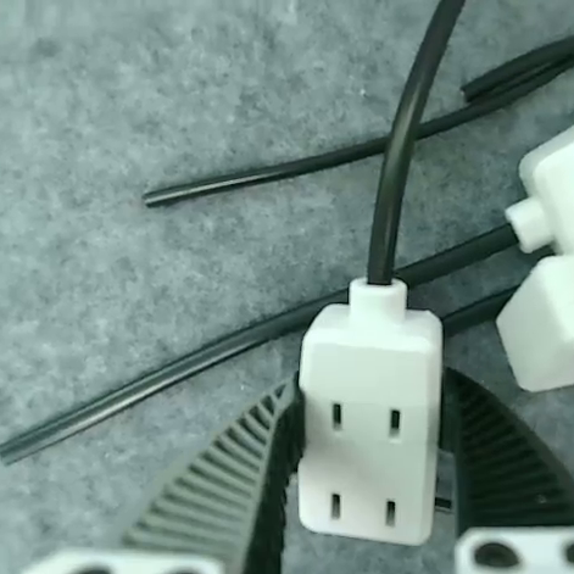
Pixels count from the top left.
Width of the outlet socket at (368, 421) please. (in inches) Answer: 1.1 inches.
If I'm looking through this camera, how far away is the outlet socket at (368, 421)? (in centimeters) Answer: 11.1 centimeters.
